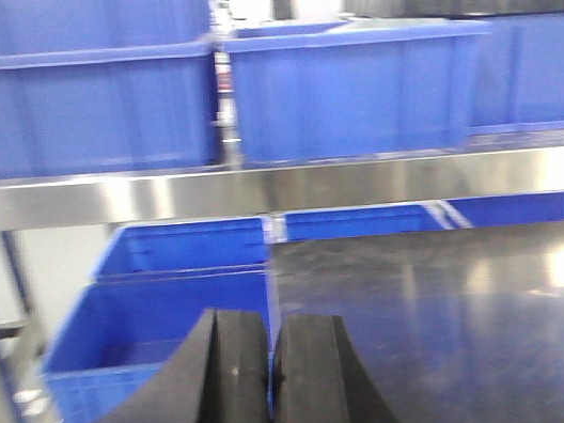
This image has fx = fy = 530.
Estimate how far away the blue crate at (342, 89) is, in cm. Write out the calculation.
True size ≈ 32.0 cm
Endpoints: (235, 96), (474, 81)
Apparent size = sqrt((474 - 235)^2 + (96 - 81)^2) = 239 px
Distance from the camera = focal length * true size / apparent size = 530 * 32.0 / 239 = 71.0 cm
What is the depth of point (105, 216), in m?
0.708
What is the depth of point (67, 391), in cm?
94.3
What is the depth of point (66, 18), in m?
0.662
